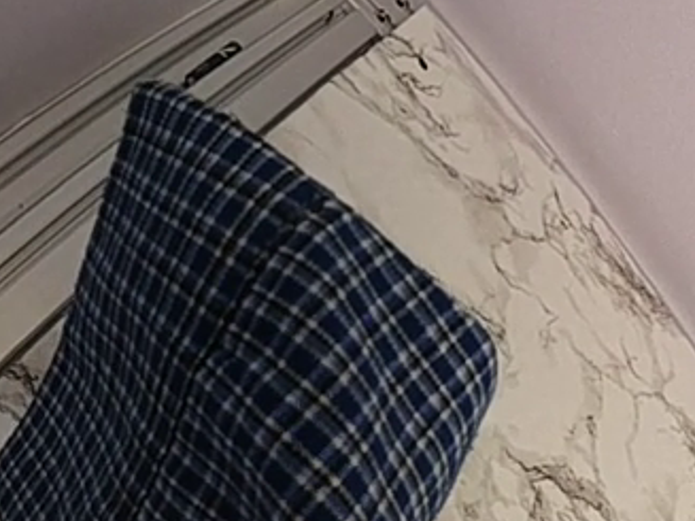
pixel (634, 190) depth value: 19.6 inches
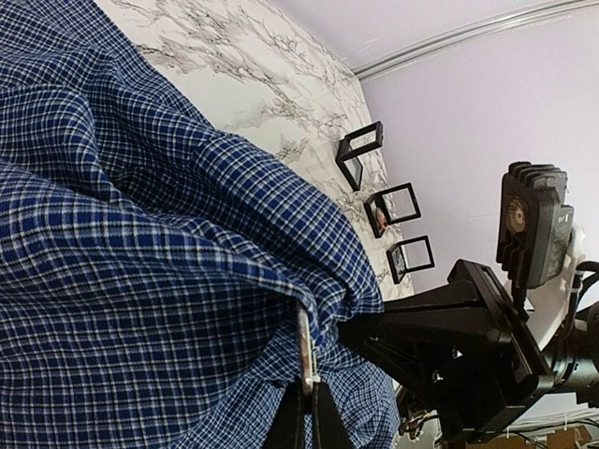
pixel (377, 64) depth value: 29.5 inches
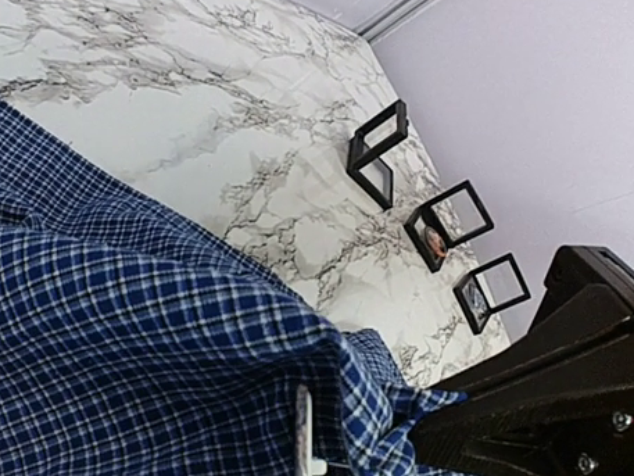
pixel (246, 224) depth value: 13.7 inches
